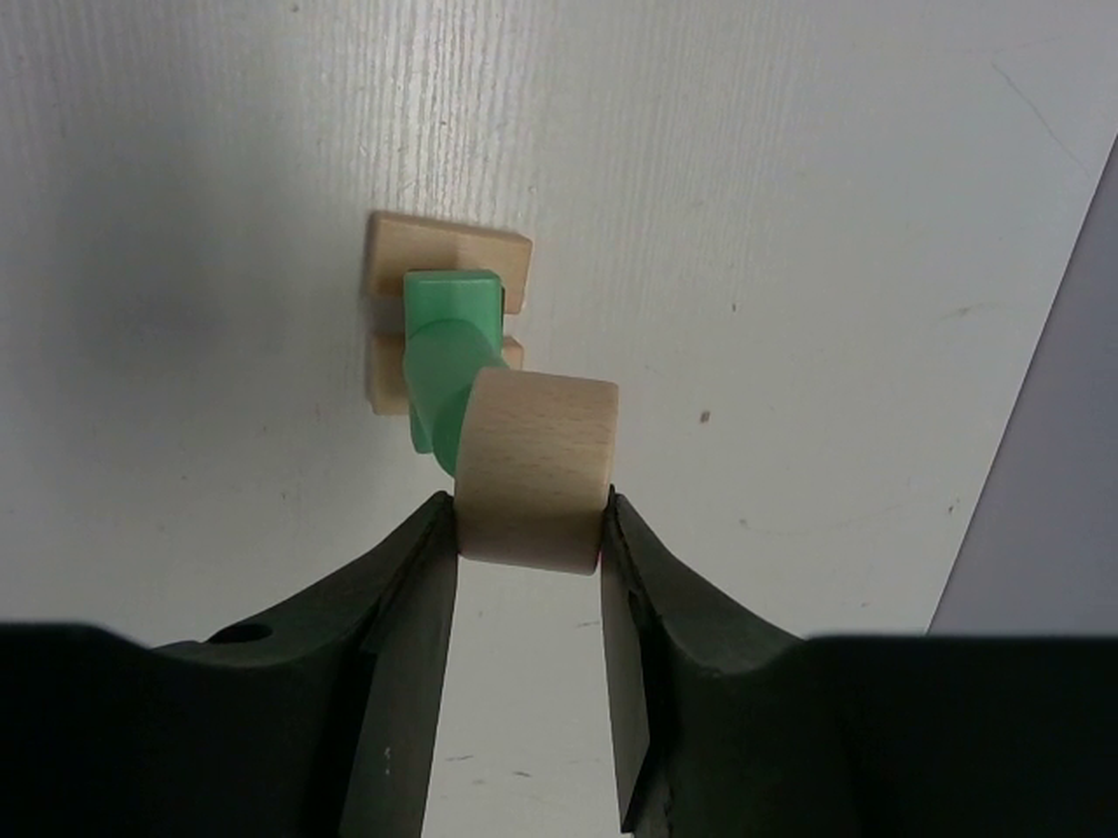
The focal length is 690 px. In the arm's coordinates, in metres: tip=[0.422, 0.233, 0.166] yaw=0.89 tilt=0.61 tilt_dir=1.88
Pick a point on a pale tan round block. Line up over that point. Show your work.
Pale tan round block: pixel (533, 468)
Going straight down, the gripper lands at: (530, 505)
Gap right in the image: about -0.003 m
Gap up in the image: about 0.013 m
Image right, in the arm's axes = (cos(yaw), sin(yaw)) = (cos(0.89), sin(0.89)) = (0.629, 0.777)
Image up, in the arm's axes = (-sin(yaw), cos(yaw)) = (-0.777, 0.629)
Move = gap right * image right + gap up * image up = -0.003 * (0.629, 0.777) + 0.013 * (-0.777, 0.629) = (-0.012, 0.006) m
New position = tip + move = (0.422, 0.233) + (-0.012, 0.006) = (0.410, 0.239) m
Length of the move = sqrt((-0.012)^2 + 0.006^2) = 0.013 m
Lined up to begin with (within 0.02 m)? 0.013 < 0.02, so yes
